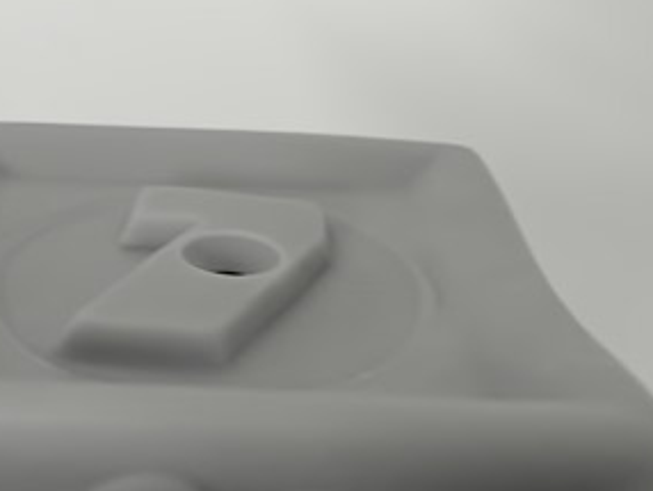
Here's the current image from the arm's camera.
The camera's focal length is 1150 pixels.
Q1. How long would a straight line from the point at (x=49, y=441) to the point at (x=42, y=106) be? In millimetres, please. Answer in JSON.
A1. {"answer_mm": 185}

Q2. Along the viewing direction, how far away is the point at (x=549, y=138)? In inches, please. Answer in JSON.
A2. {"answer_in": 10.1}

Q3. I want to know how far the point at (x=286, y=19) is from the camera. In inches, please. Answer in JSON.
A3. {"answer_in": 9.5}

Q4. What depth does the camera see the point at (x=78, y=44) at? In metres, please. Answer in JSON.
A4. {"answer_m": 0.240}

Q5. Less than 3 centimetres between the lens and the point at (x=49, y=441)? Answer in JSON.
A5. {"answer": false}

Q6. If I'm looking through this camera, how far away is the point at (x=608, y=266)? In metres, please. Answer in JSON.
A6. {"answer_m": 0.269}

